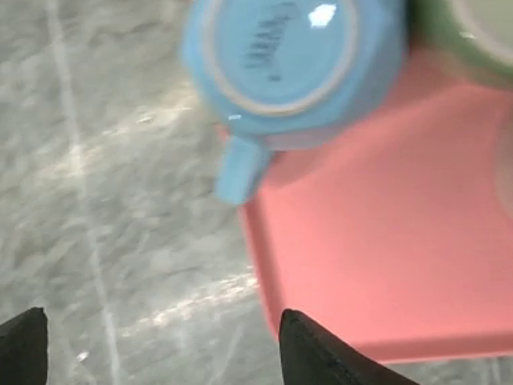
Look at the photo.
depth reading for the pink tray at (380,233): 27.8 centimeters.
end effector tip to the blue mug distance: 9.0 centimeters.
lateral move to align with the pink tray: Right by 10.8 centimeters.
